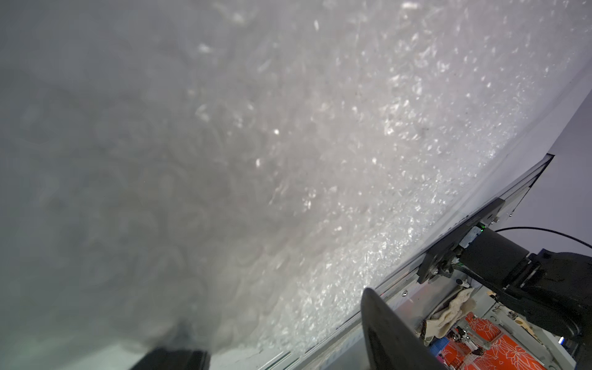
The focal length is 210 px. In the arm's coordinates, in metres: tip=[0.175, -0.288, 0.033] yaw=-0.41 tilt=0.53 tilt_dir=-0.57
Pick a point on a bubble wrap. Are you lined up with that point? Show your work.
Bubble wrap: at (239, 149)
Spot straight below the gripper: (277, 270)
Error right in the picture ≈ -0.012 m
Error up in the picture ≈ 0.068 m
Picture right, in the arm's axes = (cos(yaw), sin(yaw)) = (cos(-0.41), sin(-0.41)) = (0.917, -0.399)
Picture up, in the arm's axes = (-sin(yaw), cos(yaw)) = (0.399, 0.917)
Move = error right × picture right + error up × picture up = -0.012 × (0.917, -0.399) + 0.068 × (0.399, 0.917) = (0.016, 0.067) m
Goal = tip + move = (0.175, -0.288) + (0.016, 0.067) = (0.191, -0.221) m
Distance to move = √(0.016² + 0.067²) = 0.069 m
Lined up (within 0.02 m)? 0.069 ≥ 0.02, so no
